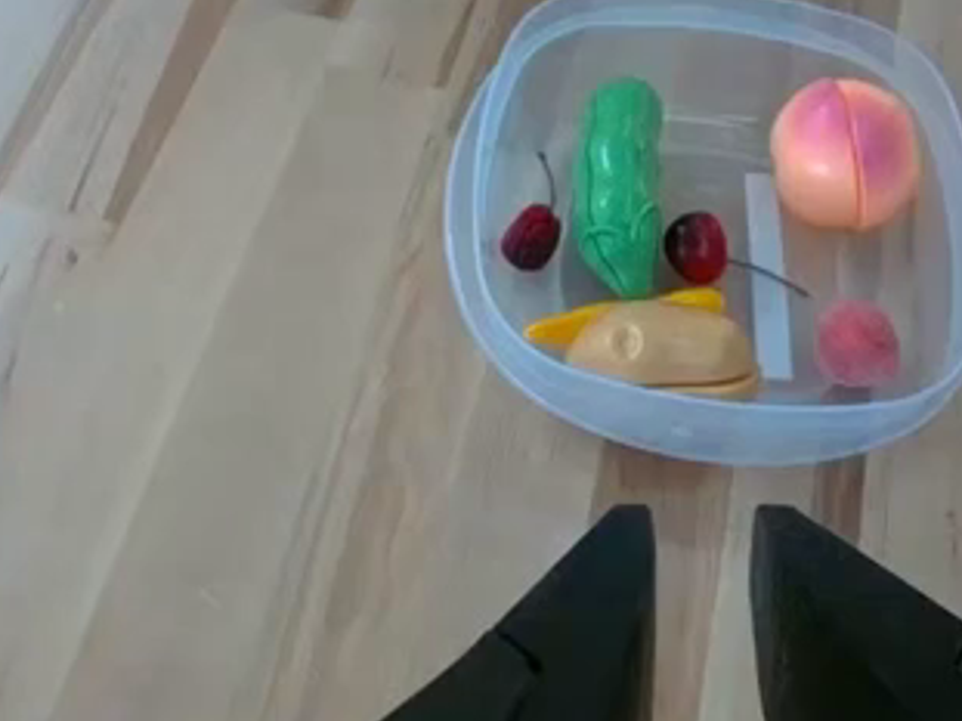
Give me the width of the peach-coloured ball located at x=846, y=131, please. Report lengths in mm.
~50 millimeters
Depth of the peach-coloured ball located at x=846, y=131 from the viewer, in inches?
~13.3 inches
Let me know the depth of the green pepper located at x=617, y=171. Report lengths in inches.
~13.1 inches
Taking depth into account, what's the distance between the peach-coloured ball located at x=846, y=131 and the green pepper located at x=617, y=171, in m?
~0.079 meters
